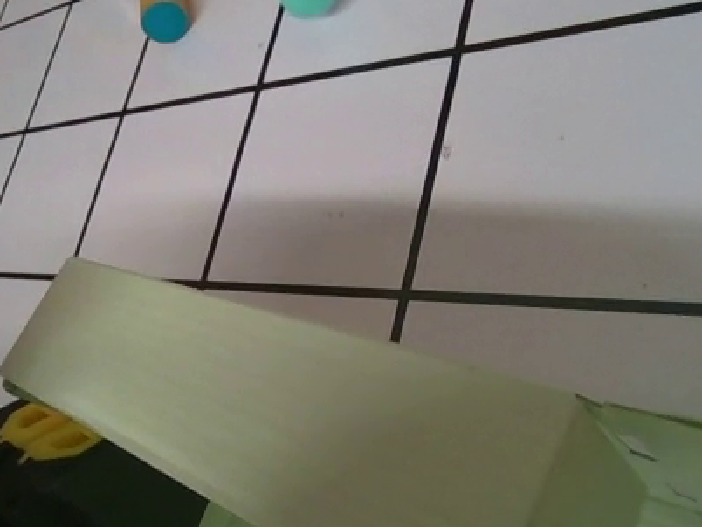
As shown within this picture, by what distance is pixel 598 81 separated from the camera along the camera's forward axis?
245 millimetres

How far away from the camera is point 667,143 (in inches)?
8.83

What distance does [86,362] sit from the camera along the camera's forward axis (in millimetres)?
154

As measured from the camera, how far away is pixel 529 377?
0.705 feet

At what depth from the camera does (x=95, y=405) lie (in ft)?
0.472

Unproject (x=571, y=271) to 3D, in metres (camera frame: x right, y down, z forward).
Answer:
(0.067, 0.003, 0.222)

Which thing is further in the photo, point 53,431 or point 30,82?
point 30,82

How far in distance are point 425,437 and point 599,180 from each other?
15.0 centimetres

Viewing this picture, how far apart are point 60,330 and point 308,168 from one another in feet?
0.504

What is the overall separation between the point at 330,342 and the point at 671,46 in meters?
0.173

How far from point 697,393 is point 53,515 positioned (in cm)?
17.5

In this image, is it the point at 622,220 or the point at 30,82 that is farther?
the point at 30,82

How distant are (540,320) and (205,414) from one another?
0.413ft

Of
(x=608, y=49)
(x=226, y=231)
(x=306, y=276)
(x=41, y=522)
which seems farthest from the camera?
(x=226, y=231)

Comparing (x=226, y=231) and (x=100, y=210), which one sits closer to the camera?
(x=226, y=231)

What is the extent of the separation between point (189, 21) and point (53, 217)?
0.133 m

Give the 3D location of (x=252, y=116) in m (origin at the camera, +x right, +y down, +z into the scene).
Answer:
(-0.047, -0.068, 0.327)

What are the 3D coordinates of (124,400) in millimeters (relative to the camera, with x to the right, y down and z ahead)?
(-48, 29, 141)

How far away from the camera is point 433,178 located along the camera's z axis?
0.859 feet

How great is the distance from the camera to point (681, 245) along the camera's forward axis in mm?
210

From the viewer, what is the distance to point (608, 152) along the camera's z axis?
0.232 metres

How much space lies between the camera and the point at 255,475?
4.64 inches

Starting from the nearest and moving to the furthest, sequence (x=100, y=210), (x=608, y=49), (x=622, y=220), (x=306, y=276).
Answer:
(x=622, y=220) → (x=608, y=49) → (x=306, y=276) → (x=100, y=210)
